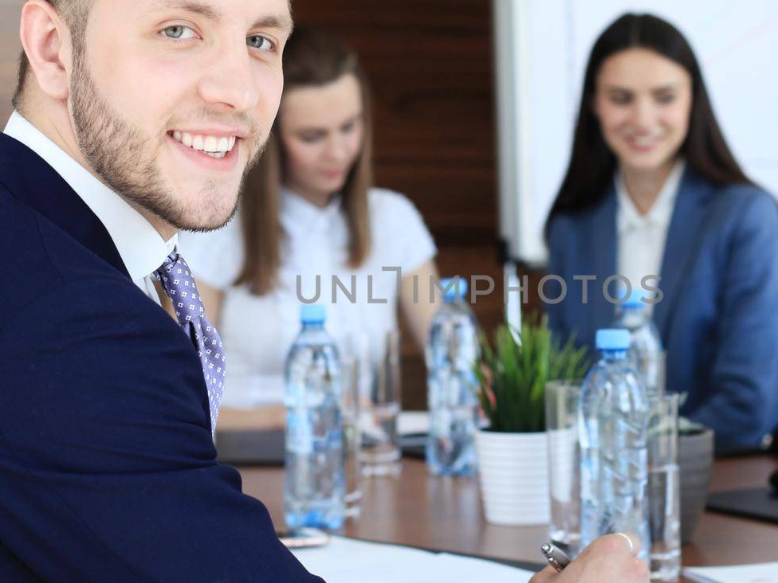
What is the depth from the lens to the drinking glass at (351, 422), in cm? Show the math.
Edge pixels: (348, 352), (355, 516)
True size parallel to the image plane ~ 23.2 cm
Size in pixels = sqrt((355 - 348)**2 + (516 - 352)**2) = 164 px
Focal length ~ 1420 px
Depth = focal length * true size / size in pixels = 1420 * 23.2 / 164 = 200.9 cm
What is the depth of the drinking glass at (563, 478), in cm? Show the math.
Edge pixels: (567, 381), (567, 554)
True size parallel to the image plane ~ 20.4 cm
Size in pixels = 554 - 381 = 173 px
Depth = focal length * true size / size in pixels = 1420 * 20.4 / 173 = 167.4 cm
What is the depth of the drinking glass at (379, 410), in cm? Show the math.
Edge pixels: (379, 334), (379, 475)
True size parallel to the image plane ~ 23.1 cm
Size in pixels = 475 - 334 = 141 px
Depth = focal length * true size / size in pixels = 1420 * 23.1 / 141 = 232.6 cm
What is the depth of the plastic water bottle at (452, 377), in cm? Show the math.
Edge pixels: (453, 277), (452, 477)
True size parallel to the image plane ~ 32.9 cm
Size in pixels = sqrt((453 - 452)**2 + (477 - 277)**2) = 200 px
Depth = focal length * true size / size in pixels = 1420 * 32.9 / 200 = 233.6 cm
